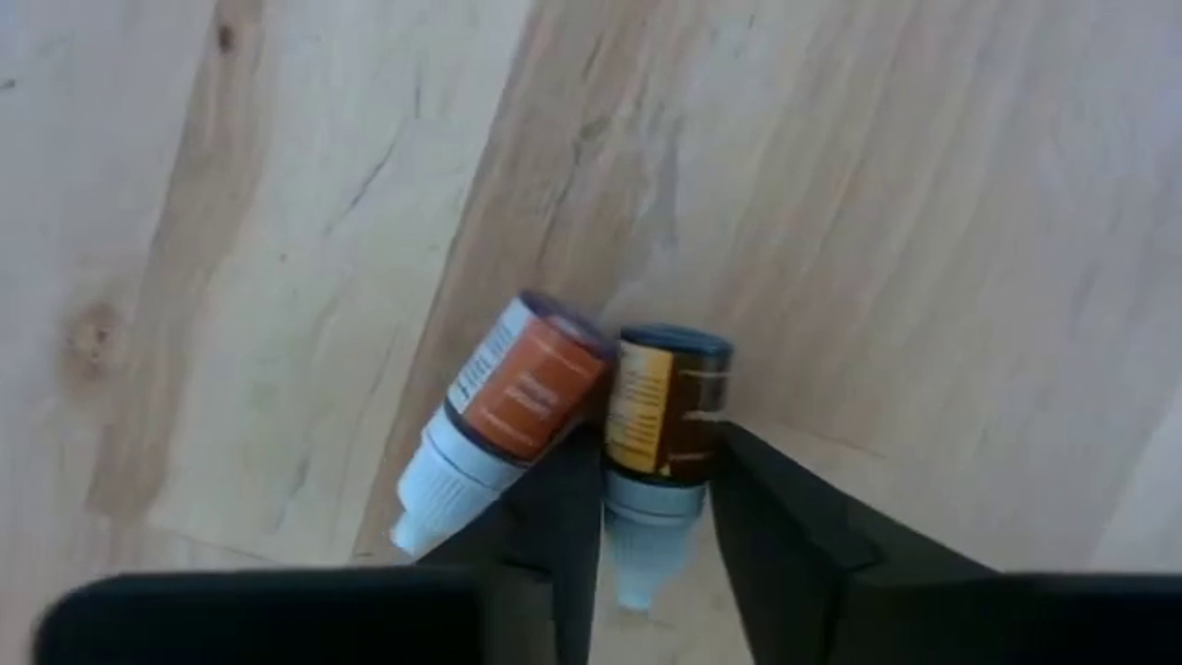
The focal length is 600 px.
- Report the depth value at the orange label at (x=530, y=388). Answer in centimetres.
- about 8.9cm
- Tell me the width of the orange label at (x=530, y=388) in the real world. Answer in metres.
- about 0.013m
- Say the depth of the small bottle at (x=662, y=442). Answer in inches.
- about 3.6in
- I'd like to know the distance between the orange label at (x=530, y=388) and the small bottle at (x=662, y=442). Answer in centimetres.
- about 2.1cm
